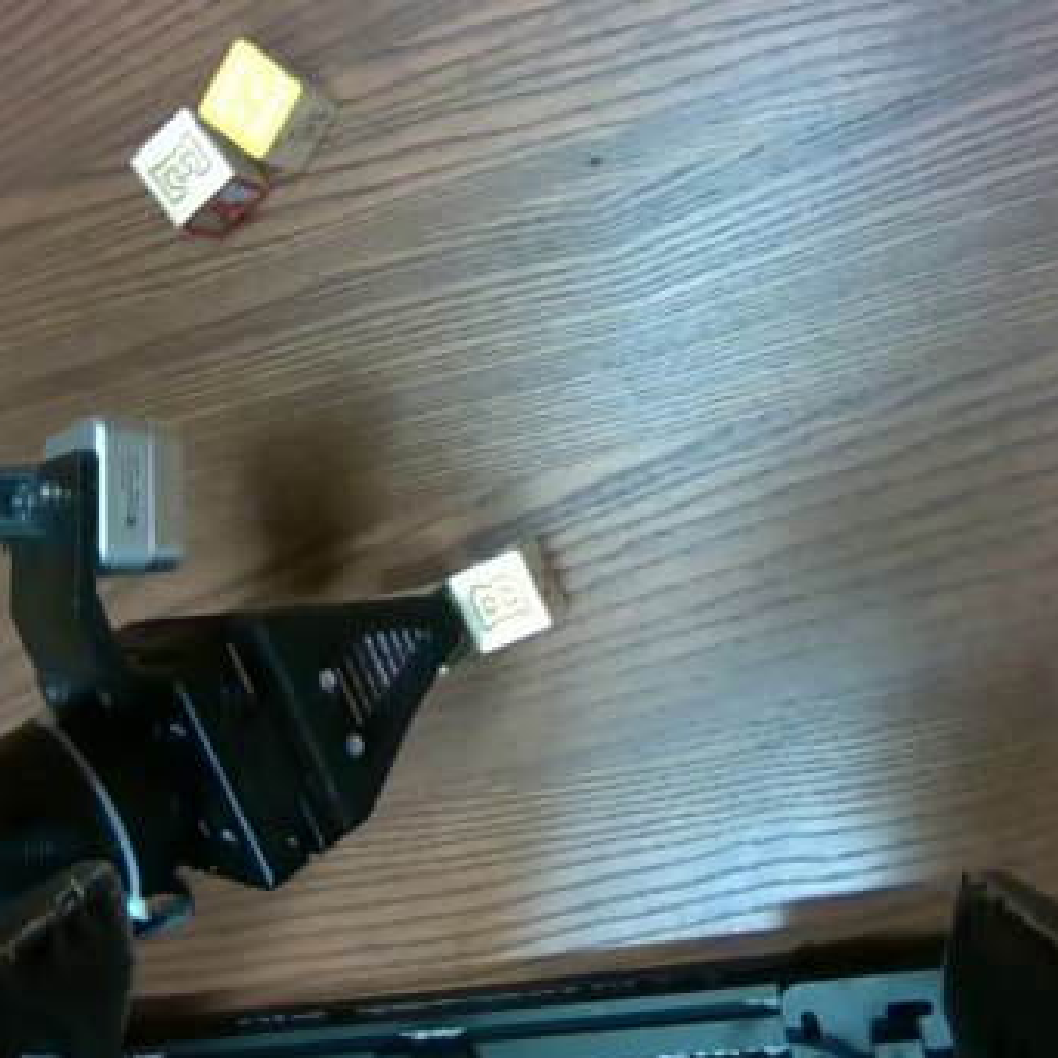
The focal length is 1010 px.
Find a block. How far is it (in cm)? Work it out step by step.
Location: (208, 184)
Edges: (165, 210), (228, 147)
Apparent size = sqrt((228 - 165)^2 + (210 - 147)^2) = 89 px
True size: about 3.3 cm
Depth = focal length * true size / apparent size = 1010 * 3.3 / 89 = 37.4 cm
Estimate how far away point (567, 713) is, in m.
0.395
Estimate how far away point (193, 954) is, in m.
0.461
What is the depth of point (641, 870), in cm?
40.0
